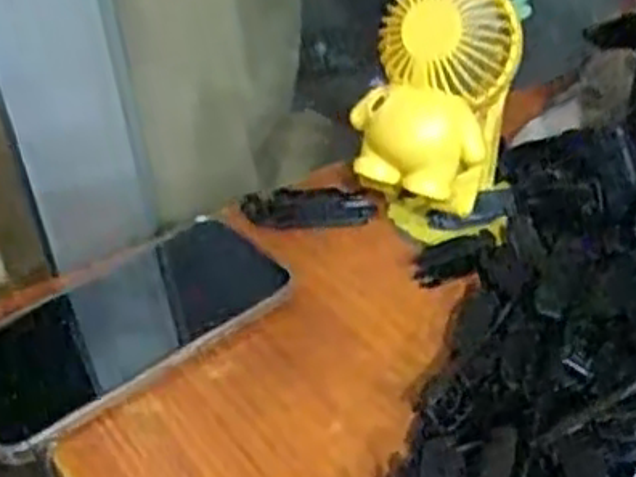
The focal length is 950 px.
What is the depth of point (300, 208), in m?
0.547
